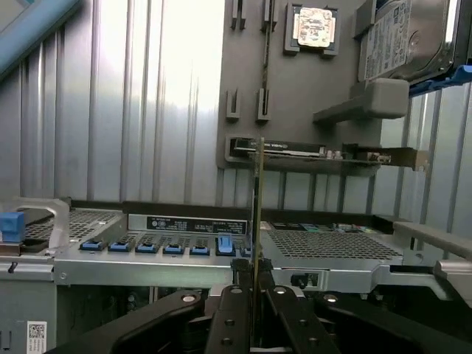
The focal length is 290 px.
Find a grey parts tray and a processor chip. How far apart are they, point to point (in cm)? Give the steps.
Grey parts tray: pixel (310, 81), depth: about 35.3 cm
Processor chip: pixel (317, 23), depth: about 33.4 cm
Difference across the image: about 6.1 cm
Depth difference = 35.3 - 33.4 = 1.9 cm
Distance = sqrt(difference across the image^2 + depth difference^2) = sqrt(6.1^2 + 1.9^2) = 6.4 cm
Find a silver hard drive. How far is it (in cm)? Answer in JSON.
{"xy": [408, 46], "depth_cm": 25.9}
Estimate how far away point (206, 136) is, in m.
0.353
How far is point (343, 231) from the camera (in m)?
0.326
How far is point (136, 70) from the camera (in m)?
0.343
